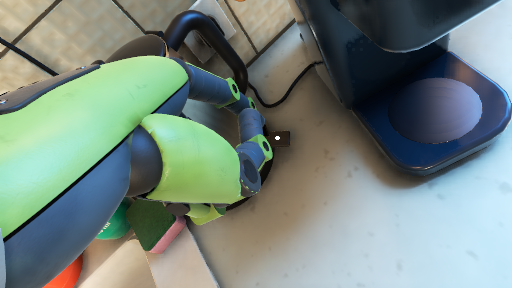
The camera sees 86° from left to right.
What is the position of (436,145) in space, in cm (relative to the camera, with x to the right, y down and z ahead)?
(19.5, 0.2, 29.6)

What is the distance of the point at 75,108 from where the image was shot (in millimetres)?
64

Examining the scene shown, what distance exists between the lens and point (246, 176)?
12.1 cm

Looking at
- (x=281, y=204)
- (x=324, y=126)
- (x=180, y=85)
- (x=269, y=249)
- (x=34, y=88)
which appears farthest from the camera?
(x=324, y=126)

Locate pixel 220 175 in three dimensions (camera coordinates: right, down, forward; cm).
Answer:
(-1.3, 1.1, 9.9)

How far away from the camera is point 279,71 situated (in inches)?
20.06

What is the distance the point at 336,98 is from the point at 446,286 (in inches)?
10.52

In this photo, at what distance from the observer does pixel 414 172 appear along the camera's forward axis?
301 mm

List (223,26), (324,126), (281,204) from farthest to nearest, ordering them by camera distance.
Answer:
1. (223,26)
2. (324,126)
3. (281,204)

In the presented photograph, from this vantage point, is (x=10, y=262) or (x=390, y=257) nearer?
(x=10, y=262)

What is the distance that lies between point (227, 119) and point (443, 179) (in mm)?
258

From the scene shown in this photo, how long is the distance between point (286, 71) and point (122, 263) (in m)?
0.45

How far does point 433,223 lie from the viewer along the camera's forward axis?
0.942ft

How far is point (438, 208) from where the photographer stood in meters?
0.29

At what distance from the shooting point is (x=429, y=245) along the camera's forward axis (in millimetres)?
280

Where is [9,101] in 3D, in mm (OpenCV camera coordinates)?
(-55, -9, 61)

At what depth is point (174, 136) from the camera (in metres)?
0.08

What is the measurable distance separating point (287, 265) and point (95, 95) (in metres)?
0.32

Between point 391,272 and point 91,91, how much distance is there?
12.44 inches

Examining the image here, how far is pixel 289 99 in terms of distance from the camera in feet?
1.52

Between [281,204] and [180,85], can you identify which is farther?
[281,204]

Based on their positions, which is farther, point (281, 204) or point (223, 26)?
point (223, 26)

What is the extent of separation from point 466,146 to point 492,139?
0.03 m
